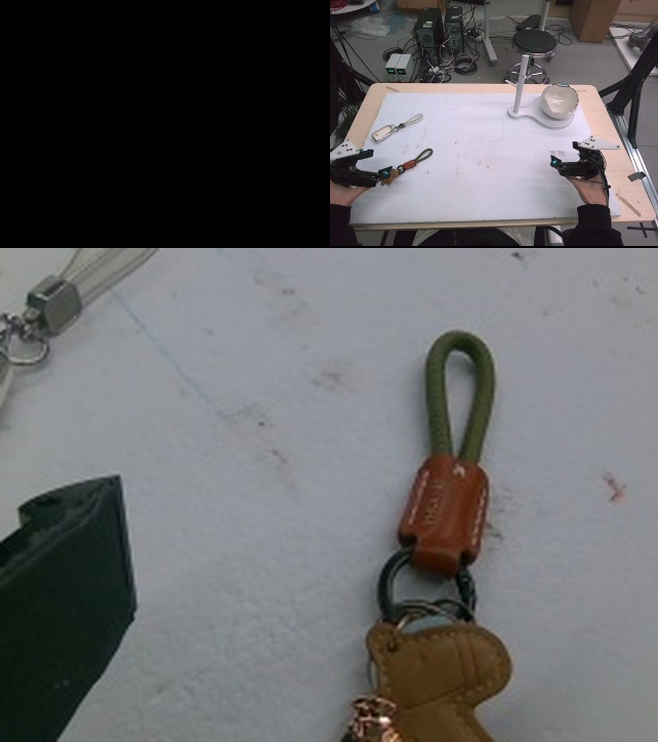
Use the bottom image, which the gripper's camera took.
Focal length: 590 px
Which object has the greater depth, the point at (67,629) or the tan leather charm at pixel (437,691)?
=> Of the point at (67,629) and the tan leather charm at pixel (437,691), the one with the larger depth is the tan leather charm at pixel (437,691).
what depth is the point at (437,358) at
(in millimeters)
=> The camera sees the point at (437,358) at a depth of 220 mm.
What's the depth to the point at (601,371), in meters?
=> Looking through the camera, the point at (601,371) is about 0.230 m away.
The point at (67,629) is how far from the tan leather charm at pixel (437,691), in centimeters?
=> The tan leather charm at pixel (437,691) and the point at (67,629) are 9.4 cm apart.
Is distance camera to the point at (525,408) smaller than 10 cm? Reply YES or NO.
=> NO.
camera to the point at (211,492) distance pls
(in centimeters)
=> The point at (211,492) lies at roughly 18.8 cm from the camera.
